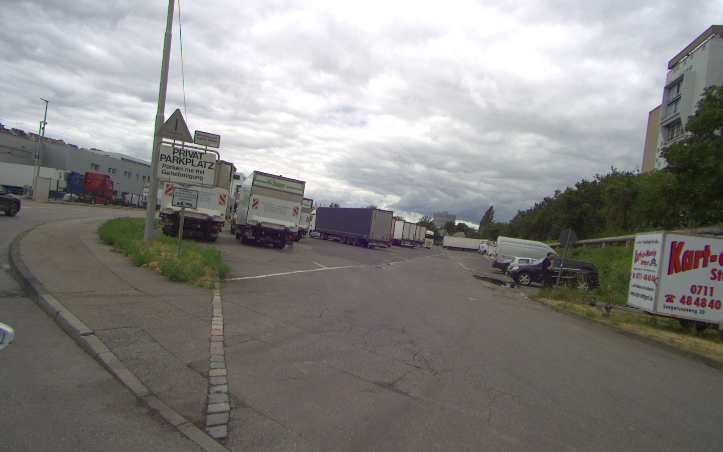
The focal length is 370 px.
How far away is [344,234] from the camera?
42001mm

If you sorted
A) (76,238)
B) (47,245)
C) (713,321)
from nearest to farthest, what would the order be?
(713,321)
(47,245)
(76,238)

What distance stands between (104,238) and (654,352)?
573 inches

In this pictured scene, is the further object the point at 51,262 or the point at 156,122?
the point at 156,122

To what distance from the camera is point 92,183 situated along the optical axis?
47728 millimetres

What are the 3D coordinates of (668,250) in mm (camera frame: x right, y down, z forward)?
(7190, 333, 8755)

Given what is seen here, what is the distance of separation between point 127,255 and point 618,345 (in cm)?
1125

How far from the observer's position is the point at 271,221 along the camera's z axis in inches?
721

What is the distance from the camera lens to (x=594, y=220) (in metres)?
47.5

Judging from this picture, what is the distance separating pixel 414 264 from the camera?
24.6 m

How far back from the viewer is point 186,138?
29.8ft

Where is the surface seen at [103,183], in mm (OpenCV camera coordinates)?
(-33606, -6542, 48039)

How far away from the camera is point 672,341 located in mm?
7484

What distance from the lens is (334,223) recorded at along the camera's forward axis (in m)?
44.3

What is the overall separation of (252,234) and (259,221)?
2114mm

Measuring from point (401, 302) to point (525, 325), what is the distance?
2.65 metres

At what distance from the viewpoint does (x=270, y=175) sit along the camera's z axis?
60.1 ft

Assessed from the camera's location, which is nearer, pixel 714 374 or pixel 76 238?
pixel 714 374

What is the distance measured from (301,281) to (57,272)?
488 centimetres

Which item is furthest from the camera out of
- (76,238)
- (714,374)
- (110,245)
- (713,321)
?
(76,238)

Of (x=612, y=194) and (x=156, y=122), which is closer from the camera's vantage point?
(x=156, y=122)

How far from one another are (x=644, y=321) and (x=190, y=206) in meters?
12.3

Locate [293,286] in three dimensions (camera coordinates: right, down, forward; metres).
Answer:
(-1.59, 1.11, 8.53)
